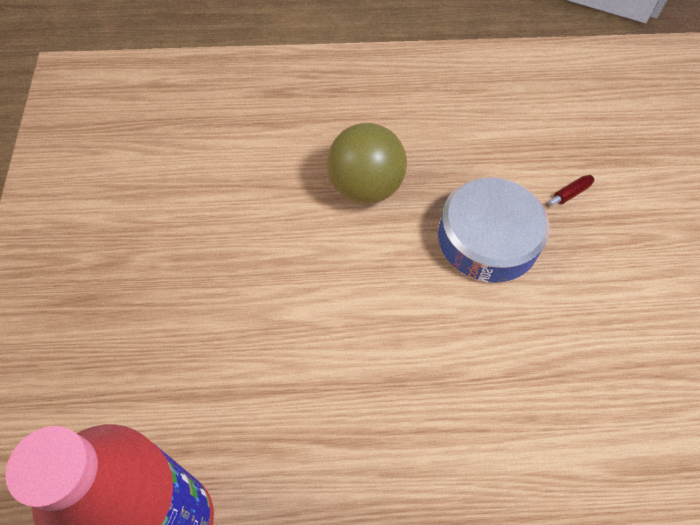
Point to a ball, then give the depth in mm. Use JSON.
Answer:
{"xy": [367, 163], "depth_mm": 472}

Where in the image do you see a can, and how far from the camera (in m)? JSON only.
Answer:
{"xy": [493, 229], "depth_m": 0.474}

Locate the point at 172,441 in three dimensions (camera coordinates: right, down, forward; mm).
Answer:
(-124, 126, 426)

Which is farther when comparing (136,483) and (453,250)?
(453,250)

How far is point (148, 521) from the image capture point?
0.278 metres

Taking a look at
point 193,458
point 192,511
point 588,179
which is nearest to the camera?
point 192,511

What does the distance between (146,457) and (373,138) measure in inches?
11.48

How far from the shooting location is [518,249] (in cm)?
46.6

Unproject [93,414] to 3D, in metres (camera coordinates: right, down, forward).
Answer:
(-0.184, 0.109, 0.435)

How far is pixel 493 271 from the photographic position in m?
0.470

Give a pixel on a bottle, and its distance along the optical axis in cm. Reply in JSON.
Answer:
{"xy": [103, 479], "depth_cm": 25.4}

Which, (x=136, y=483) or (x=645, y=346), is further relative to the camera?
(x=645, y=346)

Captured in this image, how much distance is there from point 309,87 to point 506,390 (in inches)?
13.32

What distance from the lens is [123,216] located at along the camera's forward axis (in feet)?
1.693

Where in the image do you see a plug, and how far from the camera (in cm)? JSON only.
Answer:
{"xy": [572, 190], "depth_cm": 52.2}

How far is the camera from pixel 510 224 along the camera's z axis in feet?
1.564

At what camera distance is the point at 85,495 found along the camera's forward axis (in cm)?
24.7

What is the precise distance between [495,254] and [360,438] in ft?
0.560

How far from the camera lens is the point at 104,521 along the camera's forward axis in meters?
0.259

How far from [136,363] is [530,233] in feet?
1.038

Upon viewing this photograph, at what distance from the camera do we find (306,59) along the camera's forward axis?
0.609 meters
